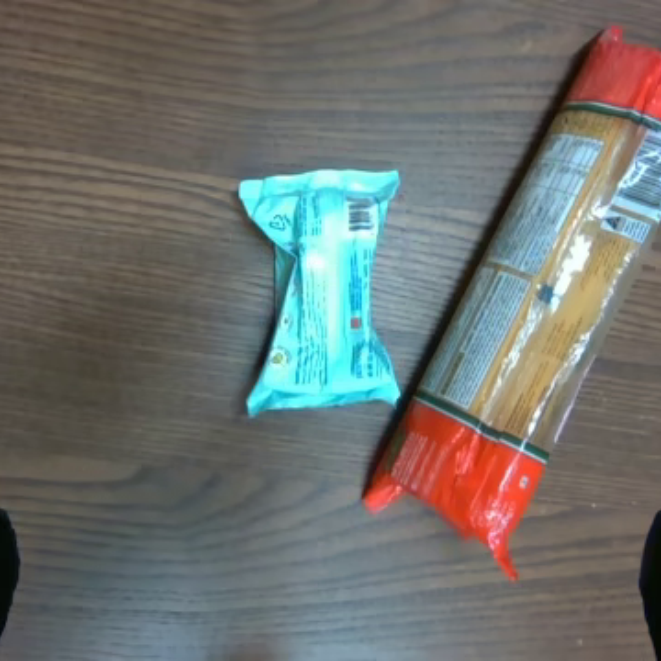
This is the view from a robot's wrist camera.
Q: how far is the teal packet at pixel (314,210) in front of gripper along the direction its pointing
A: ~0.229 metres
